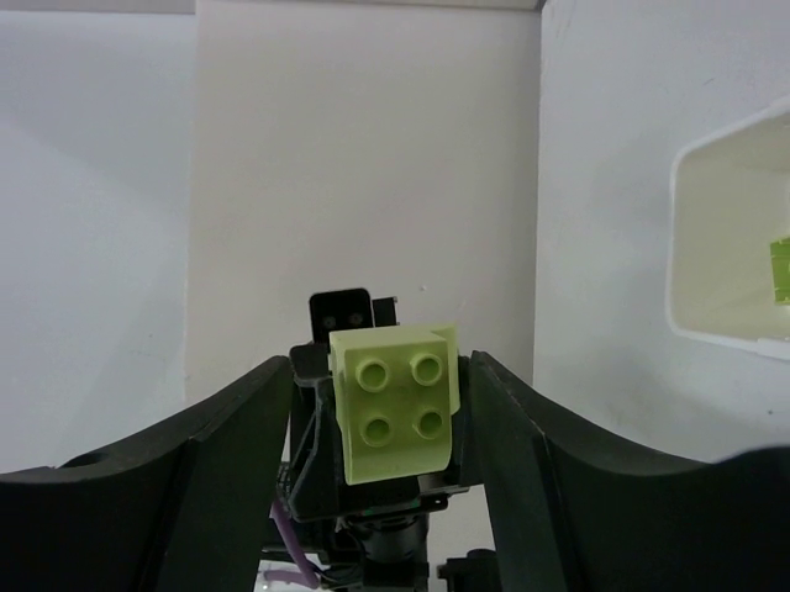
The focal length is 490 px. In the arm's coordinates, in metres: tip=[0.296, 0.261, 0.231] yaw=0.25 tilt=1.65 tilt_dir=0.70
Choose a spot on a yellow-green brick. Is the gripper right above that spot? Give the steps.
Yellow-green brick: at (393, 373)
Spot straight below the gripper: right of the image
Error right in the image ≈ -0.004 m
Error up in the image ≈ -0.010 m
Image right, in the arm's axes = (cos(yaw), sin(yaw)) = (cos(0.25), sin(0.25)) = (0.969, 0.247)
Image up, in the arm's axes = (-sin(yaw), cos(yaw)) = (-0.247, 0.969)
Move = error right × image right + error up × image up = -0.004 × (0.969, 0.247) + (-0.010) × (-0.247, 0.969) = (-0.001, -0.011) m
Goal = tip + move = (0.296, 0.261) + (-0.001, -0.011) = (0.295, 0.250) m
Distance to move = √((-0.001)² + (-0.011)²) = 0.011 m
Lined up (within 0.02 m)? 0.011 < 0.02, so yes
